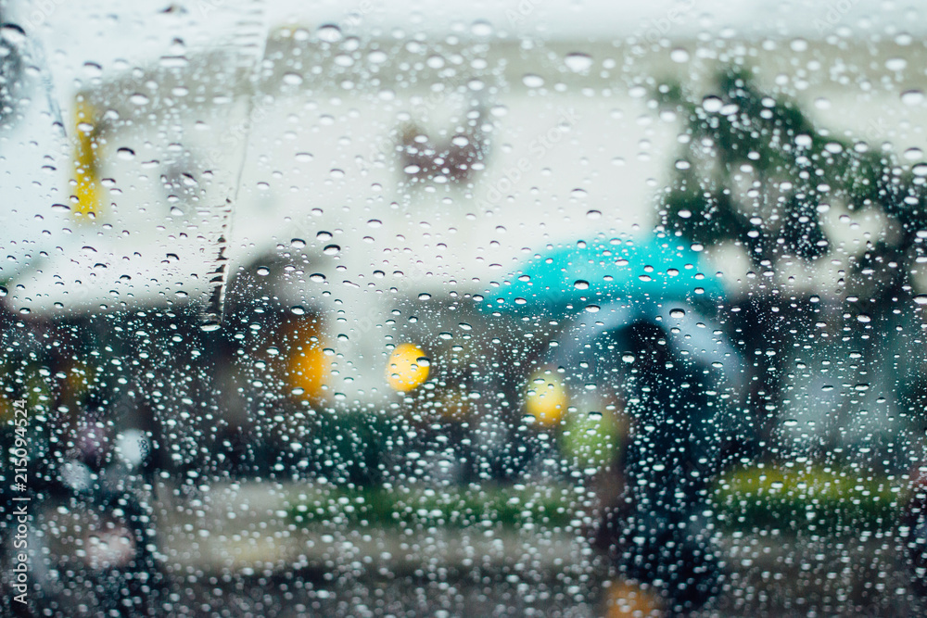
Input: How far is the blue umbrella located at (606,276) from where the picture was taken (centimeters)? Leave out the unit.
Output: 260.9
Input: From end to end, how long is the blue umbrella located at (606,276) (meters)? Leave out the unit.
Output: 0.930
